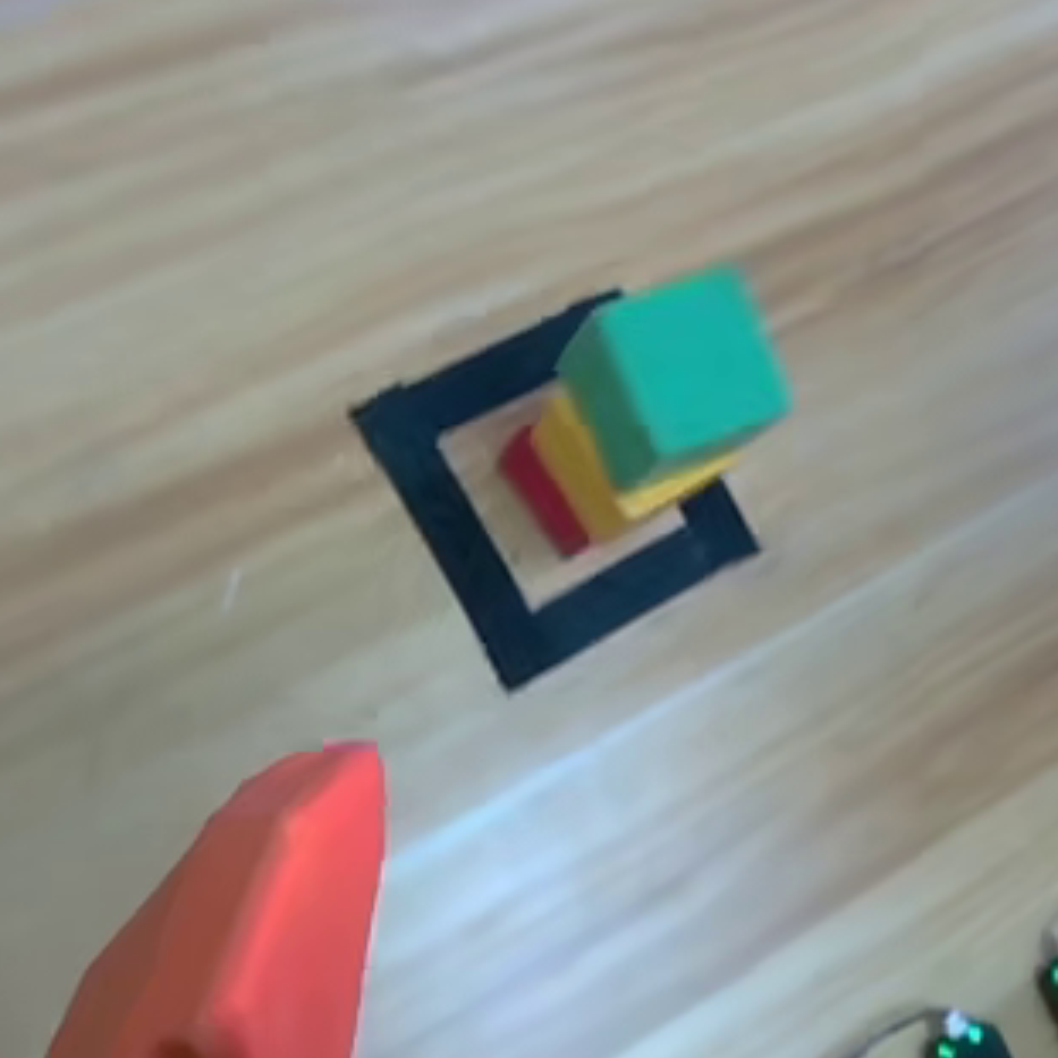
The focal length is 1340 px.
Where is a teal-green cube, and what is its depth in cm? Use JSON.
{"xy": [671, 372], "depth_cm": 32.8}
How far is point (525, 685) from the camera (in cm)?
43.1
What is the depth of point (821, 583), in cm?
46.7
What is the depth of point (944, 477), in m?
0.487
